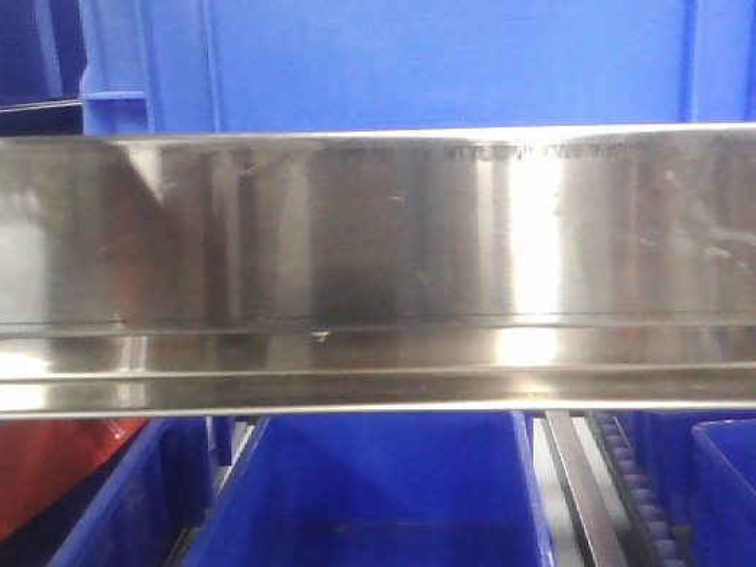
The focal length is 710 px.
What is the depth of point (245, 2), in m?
0.287
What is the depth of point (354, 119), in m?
0.299
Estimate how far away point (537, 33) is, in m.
0.289
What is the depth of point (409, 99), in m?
0.296
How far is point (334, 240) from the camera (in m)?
0.244
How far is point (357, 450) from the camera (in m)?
0.906
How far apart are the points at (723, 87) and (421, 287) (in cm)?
15.5
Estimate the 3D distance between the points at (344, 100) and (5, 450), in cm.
70.0
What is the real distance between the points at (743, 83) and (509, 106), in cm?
9.7
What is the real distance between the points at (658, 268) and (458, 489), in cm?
71.8
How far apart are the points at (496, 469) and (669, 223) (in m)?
0.713
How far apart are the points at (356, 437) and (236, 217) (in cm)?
69.6
